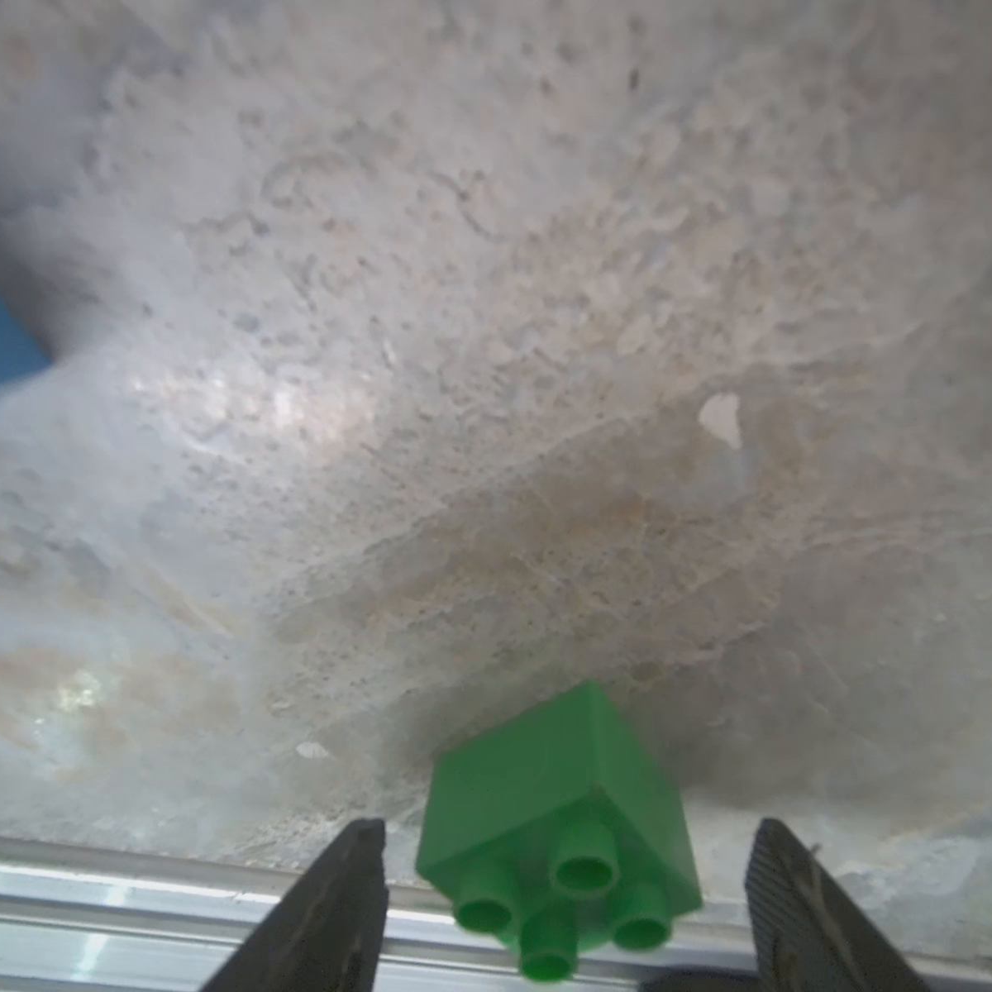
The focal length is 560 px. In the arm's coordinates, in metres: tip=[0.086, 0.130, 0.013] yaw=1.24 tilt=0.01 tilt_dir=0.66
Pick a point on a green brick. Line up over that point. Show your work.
Green brick: at (555, 841)
Where the gripper would land: (568, 840)
Offset right in the image ~ -0.002 m
Offset up in the image ~ 0.016 m
Image right, in the arm's axes = (cos(yaw), sin(yaw)) = (cos(1.24), sin(1.24)) = (0.325, 0.946)
Image up, in the arm's axes = (-sin(yaw), cos(yaw)) = (-0.946, 0.325)
Move = offset right * image right + offset up * image up = -0.002 * (0.325, 0.946) + 0.016 * (-0.946, 0.325) = (-0.016, 0.003) m
Goal = tip + move = (0.086, 0.130) + (-0.016, 0.003) = (0.070, 0.133) m
Length of the move = sqrt((-0.016)**2 + 0.003**2) = 0.016 m
Already lined up (within 0.02 m)? 0.016 < 0.02, so yes
